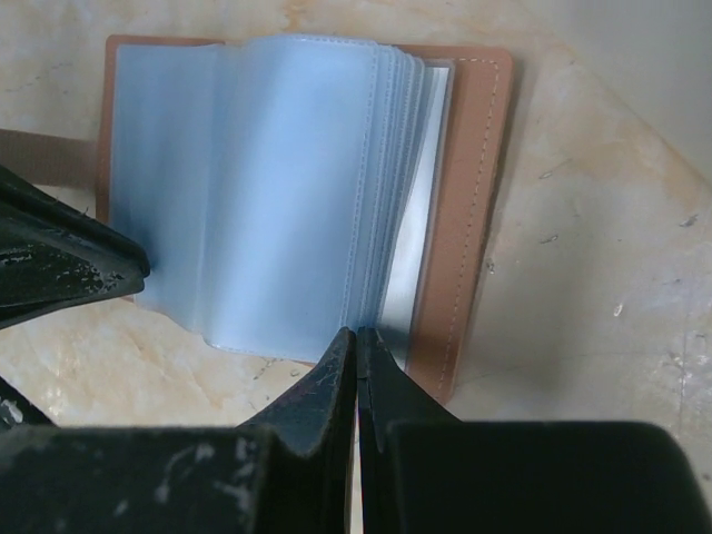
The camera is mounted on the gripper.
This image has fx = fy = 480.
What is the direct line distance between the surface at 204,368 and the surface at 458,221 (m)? 0.115 m.
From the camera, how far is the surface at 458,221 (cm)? 13.8 cm.
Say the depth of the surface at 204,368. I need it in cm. 18.9 cm.
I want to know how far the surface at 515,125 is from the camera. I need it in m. 0.132 m.
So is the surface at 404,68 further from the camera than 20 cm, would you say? Nope.
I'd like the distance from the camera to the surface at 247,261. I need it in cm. 15.9 cm.
